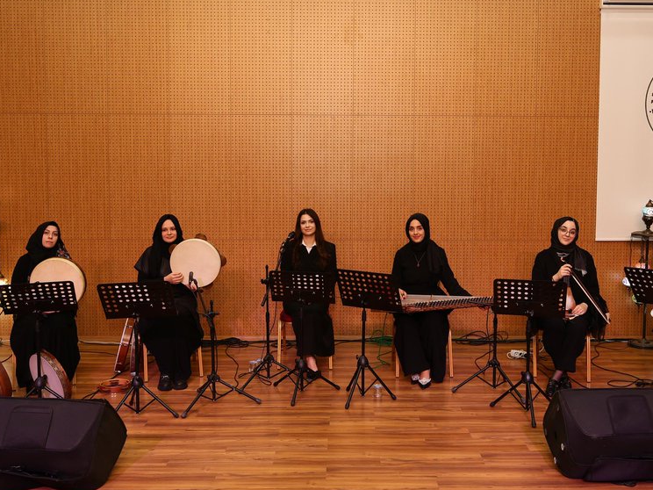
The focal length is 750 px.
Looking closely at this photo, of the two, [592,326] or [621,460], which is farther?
[592,326]

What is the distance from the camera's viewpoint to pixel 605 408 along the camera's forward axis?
4150mm

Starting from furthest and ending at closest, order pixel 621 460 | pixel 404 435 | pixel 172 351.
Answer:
pixel 172 351
pixel 404 435
pixel 621 460

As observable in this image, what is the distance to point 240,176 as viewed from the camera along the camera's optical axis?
715 cm

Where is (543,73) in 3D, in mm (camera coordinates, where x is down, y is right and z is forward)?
(-1630, 2063, 6995)

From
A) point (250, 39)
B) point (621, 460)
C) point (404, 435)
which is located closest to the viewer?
point (621, 460)

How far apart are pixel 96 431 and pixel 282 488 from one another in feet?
3.43

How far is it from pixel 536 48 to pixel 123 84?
3915 mm

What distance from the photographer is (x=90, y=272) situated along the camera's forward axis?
23.8 feet

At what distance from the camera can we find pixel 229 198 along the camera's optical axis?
7167 mm

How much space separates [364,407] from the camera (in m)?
5.42

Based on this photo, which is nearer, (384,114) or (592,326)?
(592,326)

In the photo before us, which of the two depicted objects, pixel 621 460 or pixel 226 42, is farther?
pixel 226 42

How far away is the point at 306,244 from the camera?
21.0 ft

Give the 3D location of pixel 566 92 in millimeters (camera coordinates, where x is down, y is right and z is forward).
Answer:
(-1450, 2286, 7014)

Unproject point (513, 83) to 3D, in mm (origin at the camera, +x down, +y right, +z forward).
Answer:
(-1532, 1773, 7016)

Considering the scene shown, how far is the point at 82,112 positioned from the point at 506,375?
14.8ft

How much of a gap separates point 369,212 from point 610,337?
2647 millimetres

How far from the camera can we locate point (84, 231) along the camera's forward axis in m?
7.21

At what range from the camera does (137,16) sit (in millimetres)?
6972

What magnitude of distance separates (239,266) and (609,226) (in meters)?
3.57

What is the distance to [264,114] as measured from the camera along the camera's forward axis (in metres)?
7.09

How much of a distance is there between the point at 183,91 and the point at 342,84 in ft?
4.92
